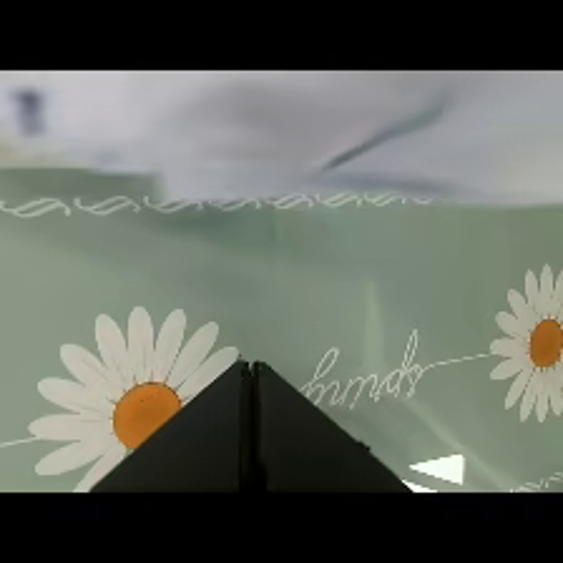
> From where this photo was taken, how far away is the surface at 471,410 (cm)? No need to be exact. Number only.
43
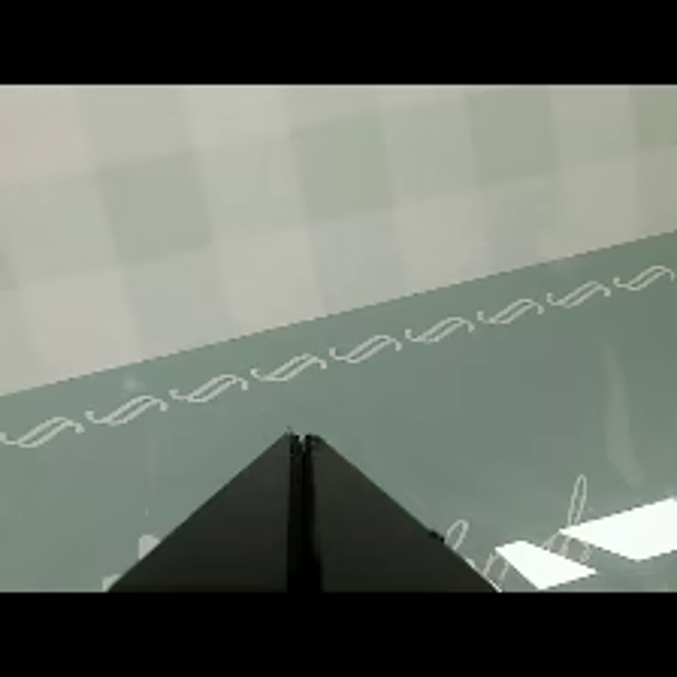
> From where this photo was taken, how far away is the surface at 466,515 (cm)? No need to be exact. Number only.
34
